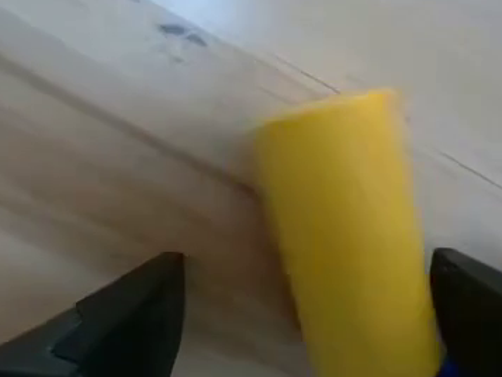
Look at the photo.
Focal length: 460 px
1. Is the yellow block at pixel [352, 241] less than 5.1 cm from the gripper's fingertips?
Yes.
